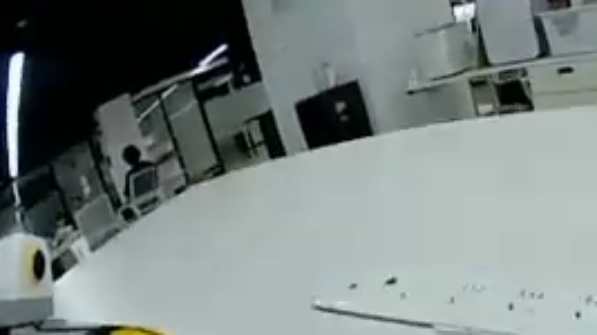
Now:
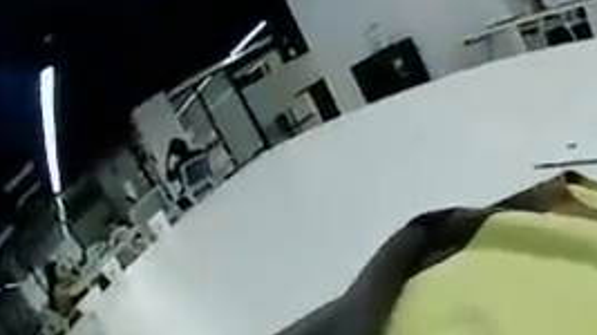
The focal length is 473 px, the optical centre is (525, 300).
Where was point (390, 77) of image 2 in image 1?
[329, 120]
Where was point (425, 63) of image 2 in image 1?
[368, 109]
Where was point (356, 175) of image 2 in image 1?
[216, 258]
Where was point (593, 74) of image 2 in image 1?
[456, 172]
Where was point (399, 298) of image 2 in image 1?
out of view
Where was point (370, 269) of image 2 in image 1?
out of view
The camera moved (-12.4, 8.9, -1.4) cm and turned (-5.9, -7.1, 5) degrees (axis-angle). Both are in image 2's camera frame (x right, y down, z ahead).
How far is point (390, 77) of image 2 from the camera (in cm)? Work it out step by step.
In image 1: (329, 120)
Lens distortion: too large to triangulate
Estimated depth: about 230.7 cm
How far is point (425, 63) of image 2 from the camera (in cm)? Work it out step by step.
In image 1: (368, 109)
Lens distortion: too large to triangulate
Estimated depth: about 235.8 cm
